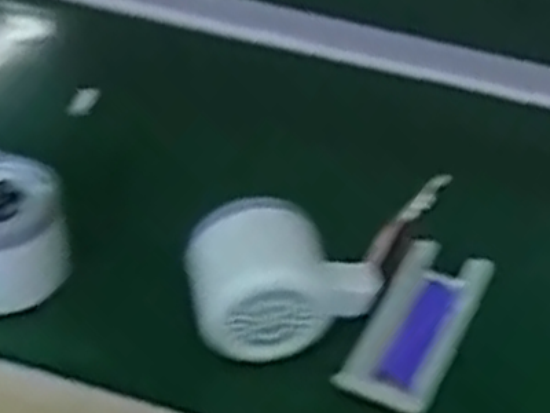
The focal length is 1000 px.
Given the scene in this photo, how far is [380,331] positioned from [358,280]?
26mm

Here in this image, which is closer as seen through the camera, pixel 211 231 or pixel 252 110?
pixel 211 231

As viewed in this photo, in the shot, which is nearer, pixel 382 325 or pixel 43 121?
pixel 382 325

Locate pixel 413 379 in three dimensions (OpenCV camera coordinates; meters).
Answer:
(0.061, 0.077, 0.440)

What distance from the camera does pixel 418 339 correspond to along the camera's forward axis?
457 millimetres

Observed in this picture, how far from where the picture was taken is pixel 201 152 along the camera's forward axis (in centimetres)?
76.7

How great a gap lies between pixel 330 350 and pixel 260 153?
337 millimetres

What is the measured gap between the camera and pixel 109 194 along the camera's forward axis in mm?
761

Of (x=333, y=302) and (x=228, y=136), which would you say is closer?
(x=333, y=302)

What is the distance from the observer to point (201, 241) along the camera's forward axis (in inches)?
17.45

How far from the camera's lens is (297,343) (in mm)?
448

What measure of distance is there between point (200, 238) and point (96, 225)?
33.5 centimetres

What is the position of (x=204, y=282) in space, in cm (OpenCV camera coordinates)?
(-3.0, 3.3, 43.3)

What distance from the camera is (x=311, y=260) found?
0.440 metres

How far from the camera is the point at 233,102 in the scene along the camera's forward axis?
29.95 inches

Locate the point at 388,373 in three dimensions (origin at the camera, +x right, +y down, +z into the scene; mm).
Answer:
(50, 73, 433)

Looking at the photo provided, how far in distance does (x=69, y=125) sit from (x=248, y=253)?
33.5 cm

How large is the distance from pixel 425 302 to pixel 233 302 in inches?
3.95

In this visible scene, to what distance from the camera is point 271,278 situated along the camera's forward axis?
1.410 ft

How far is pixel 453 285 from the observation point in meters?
0.482

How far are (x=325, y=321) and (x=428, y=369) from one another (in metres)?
0.053
